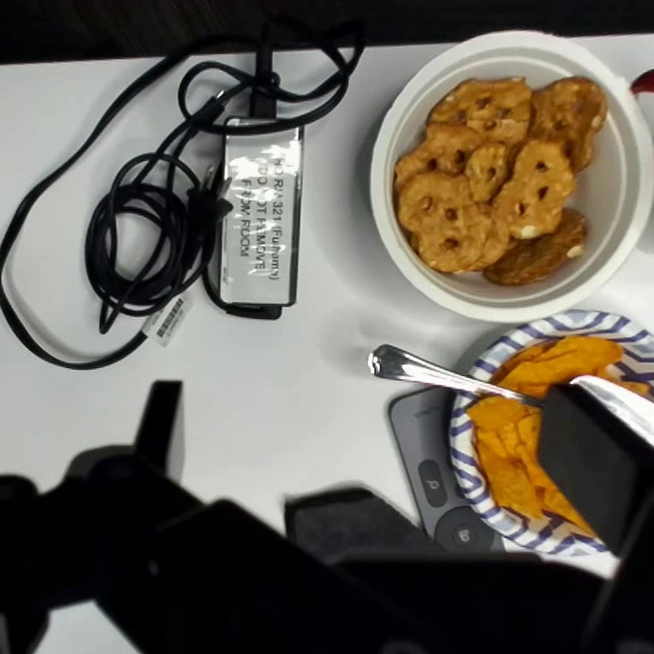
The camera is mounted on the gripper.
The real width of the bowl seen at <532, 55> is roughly 153 mm.
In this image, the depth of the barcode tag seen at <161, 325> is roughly 416 mm.
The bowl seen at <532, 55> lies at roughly 364 mm from the camera.
